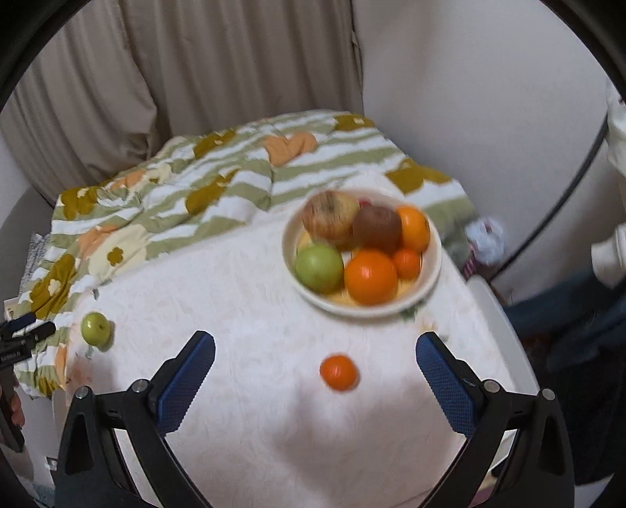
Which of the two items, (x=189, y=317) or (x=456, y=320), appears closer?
(x=456, y=320)

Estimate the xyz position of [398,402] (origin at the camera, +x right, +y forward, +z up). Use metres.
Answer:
(0.084, 0.202, -0.136)

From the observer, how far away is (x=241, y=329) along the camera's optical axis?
26.3 cm

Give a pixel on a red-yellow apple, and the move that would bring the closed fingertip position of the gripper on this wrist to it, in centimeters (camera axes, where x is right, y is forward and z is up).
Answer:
(330, 220), offset (1.7, 13.8, 8.9)

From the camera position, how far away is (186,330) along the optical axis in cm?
26.6

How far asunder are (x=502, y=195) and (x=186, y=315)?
2.798 feet

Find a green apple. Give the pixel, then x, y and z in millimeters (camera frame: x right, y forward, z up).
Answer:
(319, 268), at (6, 243, -1)

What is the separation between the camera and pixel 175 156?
0.90 metres

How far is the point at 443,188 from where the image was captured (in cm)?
50.0

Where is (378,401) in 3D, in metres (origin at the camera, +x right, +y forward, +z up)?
(0.064, 0.205, -0.133)

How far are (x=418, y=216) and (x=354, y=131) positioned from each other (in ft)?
2.62

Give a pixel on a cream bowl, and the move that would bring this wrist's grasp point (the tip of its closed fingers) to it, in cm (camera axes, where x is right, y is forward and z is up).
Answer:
[432,270], offset (13.2, 11.7, 3.3)

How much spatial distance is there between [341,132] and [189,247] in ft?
2.65

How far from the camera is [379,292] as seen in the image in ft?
0.78

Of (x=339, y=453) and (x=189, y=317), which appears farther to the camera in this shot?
(x=189, y=317)

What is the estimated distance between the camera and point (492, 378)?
0.19 m

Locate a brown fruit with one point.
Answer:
[376, 229]

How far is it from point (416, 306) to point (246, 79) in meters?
1.34

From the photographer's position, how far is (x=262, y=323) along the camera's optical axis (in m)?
0.27

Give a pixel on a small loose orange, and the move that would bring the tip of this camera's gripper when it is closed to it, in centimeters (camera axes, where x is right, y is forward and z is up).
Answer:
(339,371), offset (2.1, 7.0, -5.7)

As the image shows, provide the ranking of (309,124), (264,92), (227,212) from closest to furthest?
(227,212) < (309,124) < (264,92)

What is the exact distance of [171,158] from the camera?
2.936ft
